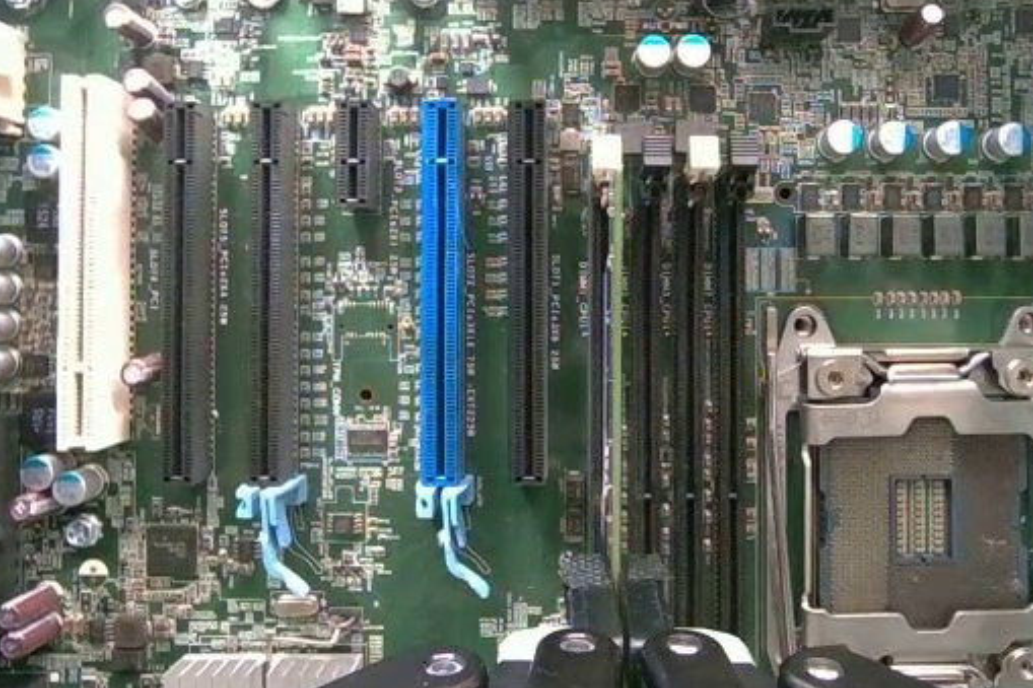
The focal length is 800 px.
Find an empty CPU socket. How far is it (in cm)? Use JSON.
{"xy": [924, 496], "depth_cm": 19.5}
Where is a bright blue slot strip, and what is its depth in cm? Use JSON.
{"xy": [445, 295], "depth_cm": 19.0}
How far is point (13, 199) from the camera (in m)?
0.20
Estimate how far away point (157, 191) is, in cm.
19.7
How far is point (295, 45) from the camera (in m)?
0.20
